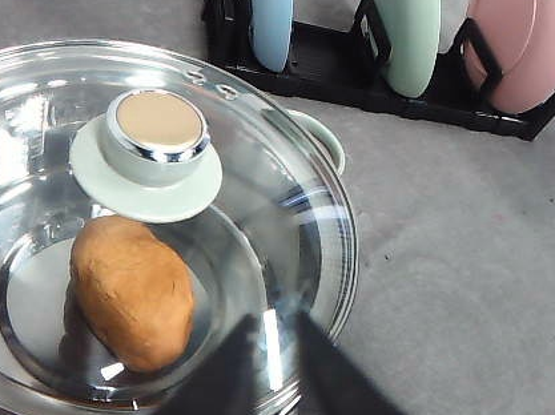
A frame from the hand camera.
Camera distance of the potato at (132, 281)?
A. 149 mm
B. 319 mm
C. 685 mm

B. 319 mm

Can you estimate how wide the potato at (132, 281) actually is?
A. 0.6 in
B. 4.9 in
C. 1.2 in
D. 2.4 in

D. 2.4 in

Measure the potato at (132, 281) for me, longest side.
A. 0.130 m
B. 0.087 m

B. 0.087 m

